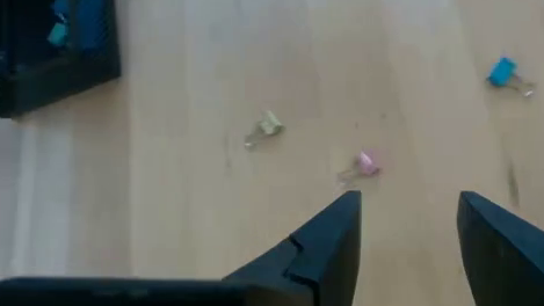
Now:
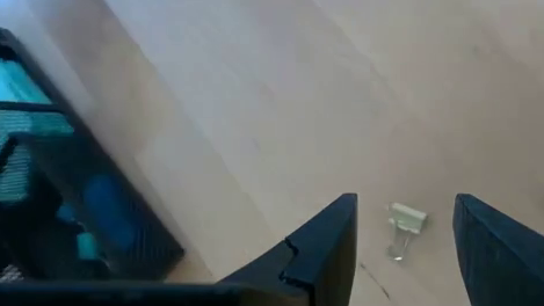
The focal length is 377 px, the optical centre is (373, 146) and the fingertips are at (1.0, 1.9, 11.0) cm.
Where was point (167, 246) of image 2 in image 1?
[112, 61]
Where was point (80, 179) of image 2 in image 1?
out of view
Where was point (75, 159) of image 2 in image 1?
out of view
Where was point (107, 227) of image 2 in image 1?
[80, 29]
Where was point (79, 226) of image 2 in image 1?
[61, 19]
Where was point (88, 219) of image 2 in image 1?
[72, 17]
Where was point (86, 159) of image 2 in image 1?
out of view
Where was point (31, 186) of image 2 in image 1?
out of view
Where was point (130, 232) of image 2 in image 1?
[93, 39]
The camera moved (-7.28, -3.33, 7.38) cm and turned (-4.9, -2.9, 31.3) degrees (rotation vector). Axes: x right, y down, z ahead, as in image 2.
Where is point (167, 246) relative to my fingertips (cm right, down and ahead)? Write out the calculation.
Match in image 1: (112, 61)
Lens distortion: small
With the camera's turn undone = (112, 61) rotated by (4.9, 2.9, -31.3) degrees = (123, 172)
Parallax in y = 172 - 246 = -74 px
Pixels from centre = 172 - 146 = 26 px
Depth = (focal length · move down - pixels from centre · move ahead) / parallax = (377 · (-3.33) - 26 · 7.38) / (-74) = (-1255.41 - 191.88) / (-74) = -1447.29 / (-74) = 19.6 cm
Right of the camera = (x - centre x) · depth / focal length = (167 - 373) · 19.6 / 377 = -10.7 cm
Down from the camera = (y - centre y) · depth / focal length = (246 - 146) · 19.6 / 377 = 5.2 cm
From the fingertips = (right, down, depth) - fingertips = (-10.7, 5.2, 19.6) - (1.0, 1.9, 11.0) = (-11.7, 3.3, 8.6) cm
Is that point where the fingertips would close? no
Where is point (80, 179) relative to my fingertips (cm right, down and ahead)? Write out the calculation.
Match in image 1: out of view, so can't triangulate
Estimated depth ≈ 20.5 cm
Right of the camera ≈ -16.2 cm
Down from the camera ≈ 1.8 cm
From the fingertips = (right, down, depth) - fingertips = (-16.2, 1.8, 20.5) - (1.0, 1.9, 11.0) = (-17.2, -0.1, 9.5) cm
Is that point where the fingertips would close? no
